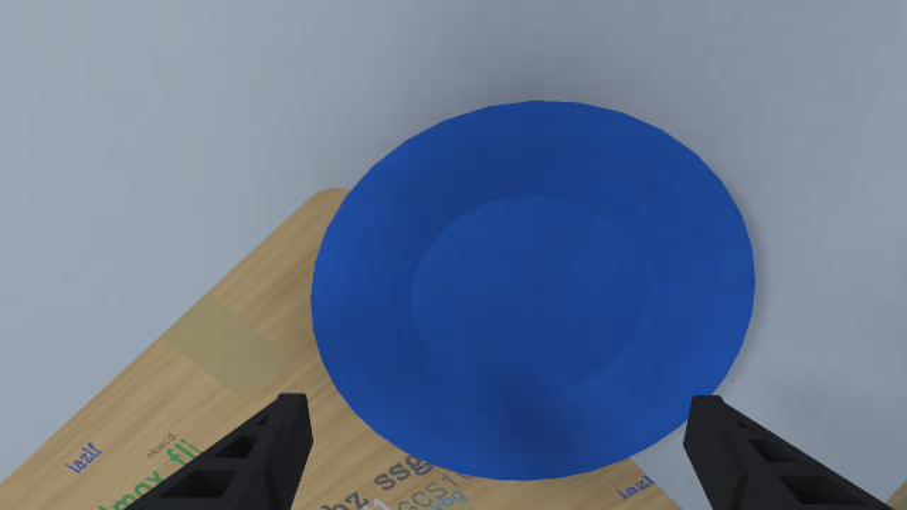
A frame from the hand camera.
left-right and up-down from the gripper's centerline to point [227, 142] ... left by 8.1 centimeters, up by 4.4 centimeters
measured fingertip distance to point [795, 26] ... 13.7 centimeters
the plate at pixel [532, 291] range from camera ... 19.7 centimeters
in-plane offset from the tool axis to point [631, 13] ... right by 3.8 centimeters, up by 8.1 centimeters
the plate left-right relation to gripper ... right
